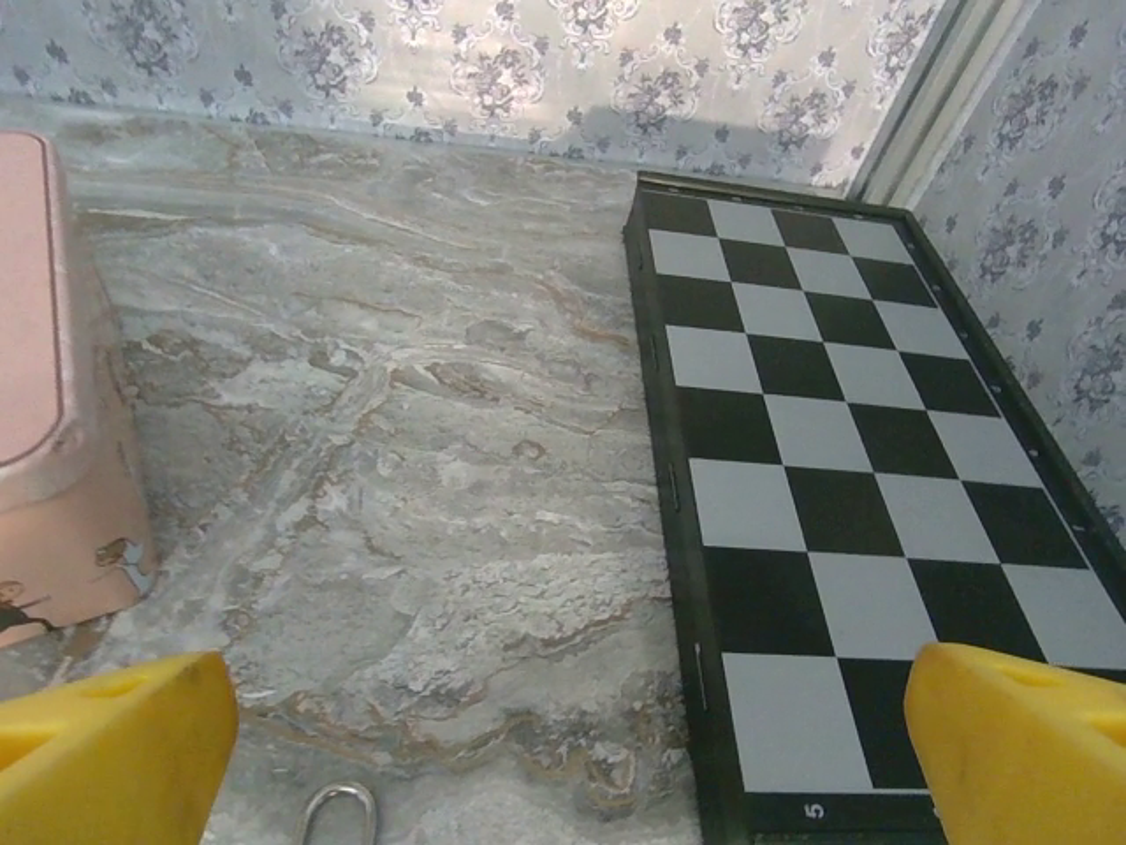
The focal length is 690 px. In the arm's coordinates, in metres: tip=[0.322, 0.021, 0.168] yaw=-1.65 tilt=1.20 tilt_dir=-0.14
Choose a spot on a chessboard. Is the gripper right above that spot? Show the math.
Chessboard: pixel (873, 500)
Where the gripper would land: below the picture
Error right in the picture ≈ 0.138 m
Error up in the picture ≈ 0.126 m
Picture right, in the arm's axes = (cos(yaw), sin(yaw)) = (cos(-1.65), sin(-1.65)) = (-0.079, -0.997)
Picture up, in the arm's axes = (-sin(yaw), cos(yaw)) = (0.997, -0.079)
Move = error right · picture right + error up · picture up = 0.138 · (-0.079, -0.997) + 0.126 · (0.997, -0.079) = (0.115, -0.148) m
New position = tip + move = (0.322, 0.021) + (0.115, -0.148) = (0.437, -0.127) m
Distance to move = √(0.115² + (-0.148)²) = 0.187 m
Lined up (within 0.02 m)? 0.187 ≥ 0.02, so no
